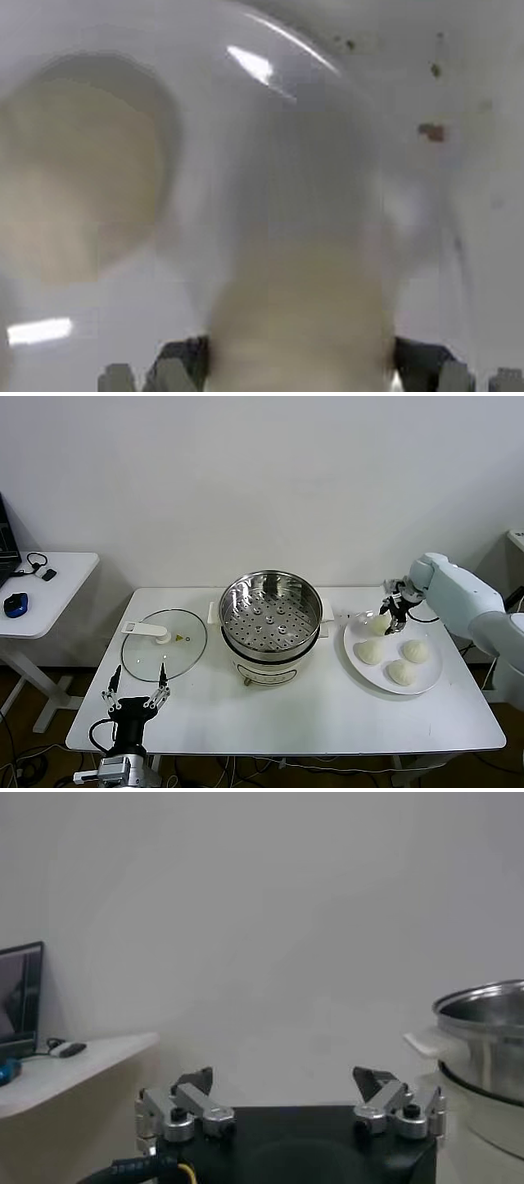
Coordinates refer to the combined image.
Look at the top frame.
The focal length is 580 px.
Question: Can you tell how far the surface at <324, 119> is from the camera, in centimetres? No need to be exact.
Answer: 28 centimetres

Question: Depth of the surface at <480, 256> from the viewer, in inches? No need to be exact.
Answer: 12 inches

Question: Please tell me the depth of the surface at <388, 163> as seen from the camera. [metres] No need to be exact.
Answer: 0.28 metres

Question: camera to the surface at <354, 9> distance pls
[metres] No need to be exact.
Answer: 0.29 metres

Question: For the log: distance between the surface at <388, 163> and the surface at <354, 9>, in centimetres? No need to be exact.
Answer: 8 centimetres

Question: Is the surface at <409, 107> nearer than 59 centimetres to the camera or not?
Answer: yes

